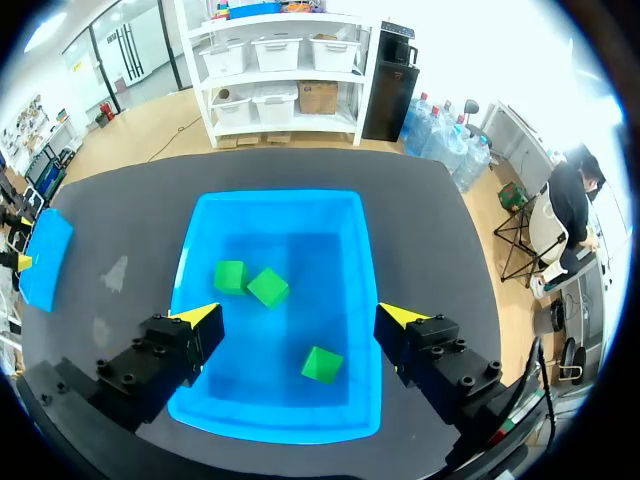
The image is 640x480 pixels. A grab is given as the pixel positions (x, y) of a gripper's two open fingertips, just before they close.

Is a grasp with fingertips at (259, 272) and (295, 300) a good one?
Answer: Yes

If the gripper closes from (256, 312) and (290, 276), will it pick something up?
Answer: Yes

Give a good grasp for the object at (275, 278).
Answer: [[267, 262], [275, 325]]

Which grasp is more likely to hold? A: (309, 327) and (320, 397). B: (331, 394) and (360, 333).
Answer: A

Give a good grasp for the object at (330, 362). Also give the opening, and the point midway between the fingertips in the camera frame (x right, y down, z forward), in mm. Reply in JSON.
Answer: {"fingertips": [[306, 392], [328, 330]], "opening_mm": 71, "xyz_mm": [10, 127, 180]}

